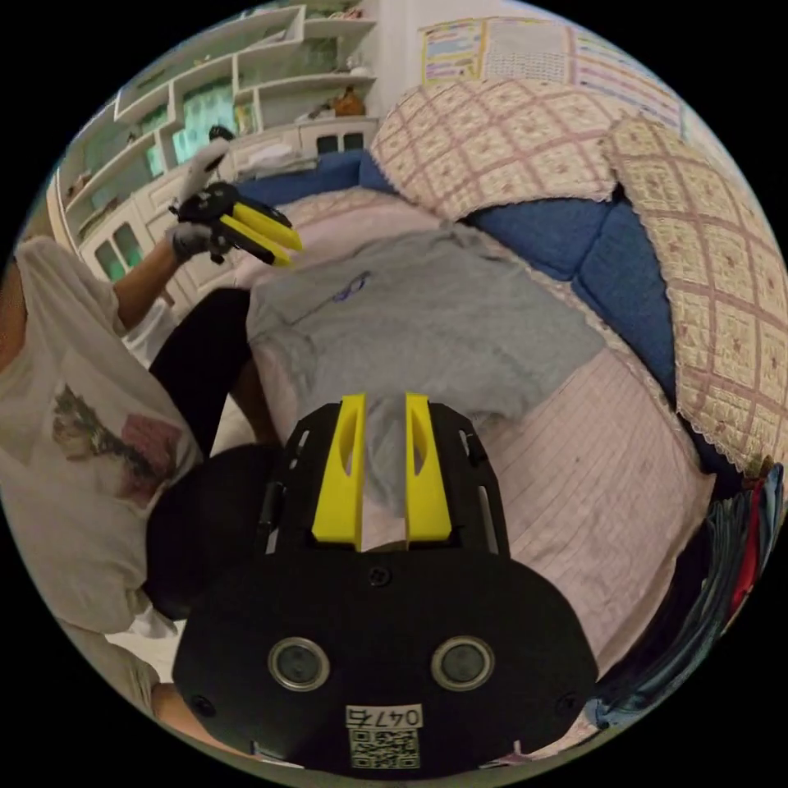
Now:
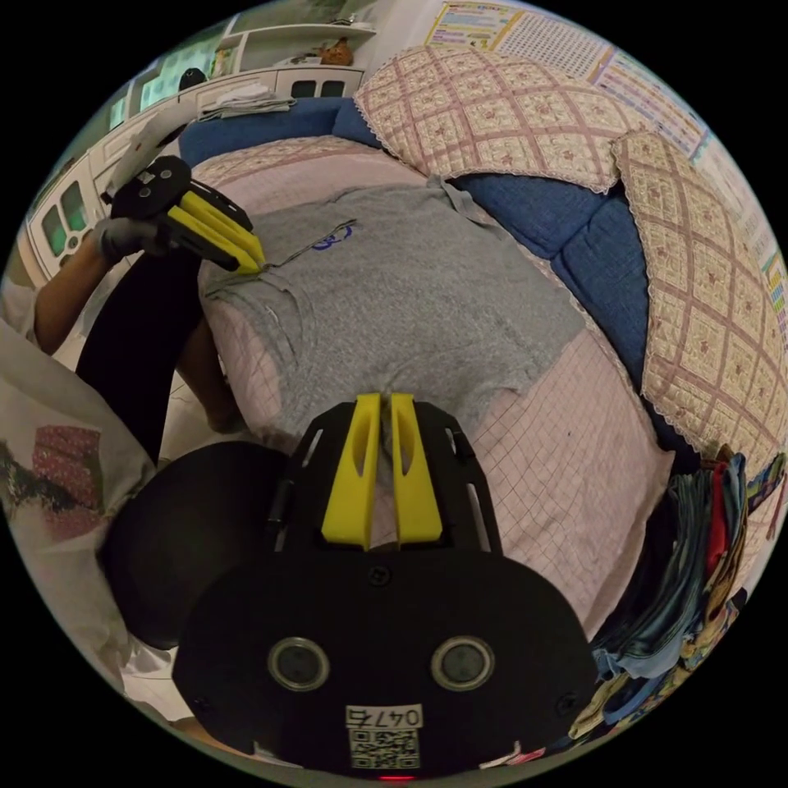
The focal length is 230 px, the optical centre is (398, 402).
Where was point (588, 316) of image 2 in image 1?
[612, 334]
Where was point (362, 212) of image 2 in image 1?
[376, 263]
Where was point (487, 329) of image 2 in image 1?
[483, 358]
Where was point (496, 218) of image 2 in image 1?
[511, 249]
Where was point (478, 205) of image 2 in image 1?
[493, 238]
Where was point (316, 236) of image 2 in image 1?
[336, 289]
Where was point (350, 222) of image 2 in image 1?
[365, 274]
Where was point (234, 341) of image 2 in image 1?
[269, 375]
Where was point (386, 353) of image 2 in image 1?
[380, 384]
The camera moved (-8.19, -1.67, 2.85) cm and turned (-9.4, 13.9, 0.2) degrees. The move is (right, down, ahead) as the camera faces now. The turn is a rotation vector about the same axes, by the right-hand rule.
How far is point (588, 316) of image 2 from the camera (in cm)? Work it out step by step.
Match in image 1: (612, 334)
Lens distortion: too large to triangulate
Depth ≈ 44.7 cm
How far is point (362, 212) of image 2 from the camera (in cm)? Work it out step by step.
Match in image 1: (376, 263)
Lens distortion: too large to triangulate
Depth ≈ 33.9 cm
